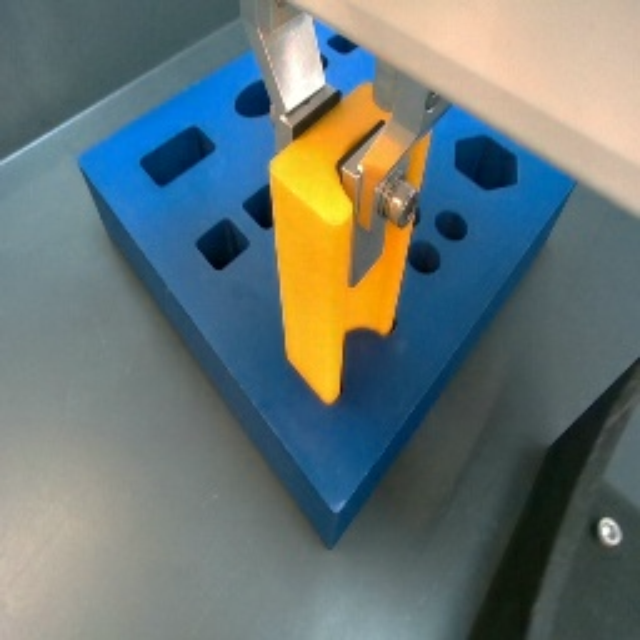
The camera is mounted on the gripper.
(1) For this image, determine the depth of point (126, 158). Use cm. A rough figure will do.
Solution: 24
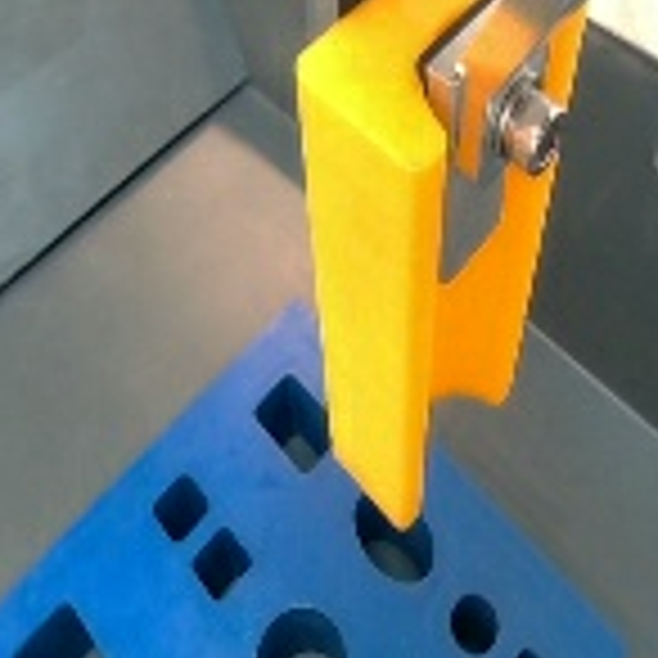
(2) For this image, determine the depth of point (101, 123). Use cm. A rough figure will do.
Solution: 53
